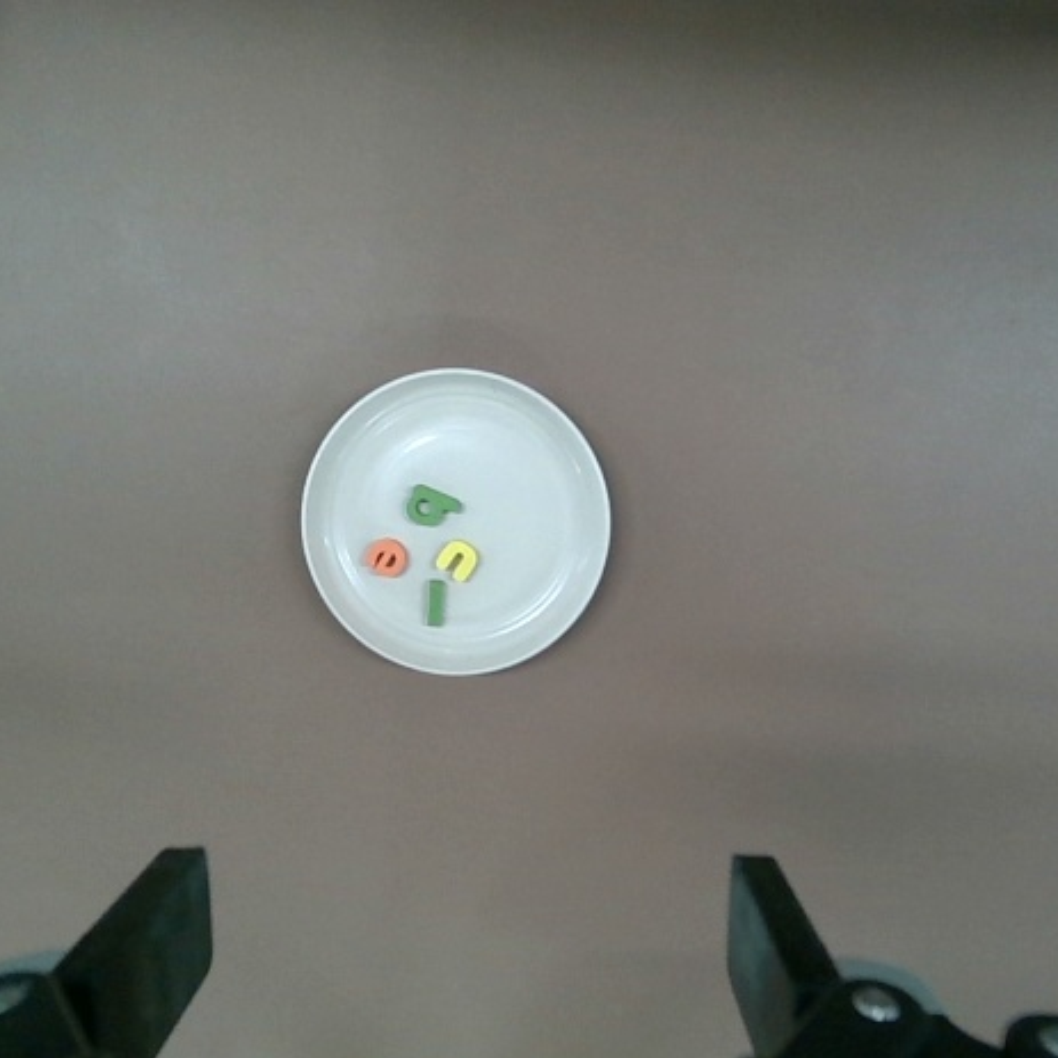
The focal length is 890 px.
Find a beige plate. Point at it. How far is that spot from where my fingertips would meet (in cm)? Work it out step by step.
Where the fingertips would meet: pixel (477, 874), depth ≈ 16.4 cm
Beige plate: pixel (535, 453), depth ≈ 58.4 cm
Forward = object depth - fingertip depth = 58.4 - 16.4 = 42.0 cm
Right of the fingertips ≈ 1.1 cm
Down from the fingertips ≈ -12.5 cm
Distance = √(forward² + right² + down²) = √(42.0² + 1.1² + (-12.5)²) = 43.8 cm
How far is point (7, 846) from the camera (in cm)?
62.6
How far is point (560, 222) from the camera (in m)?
0.57
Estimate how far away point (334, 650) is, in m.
0.61
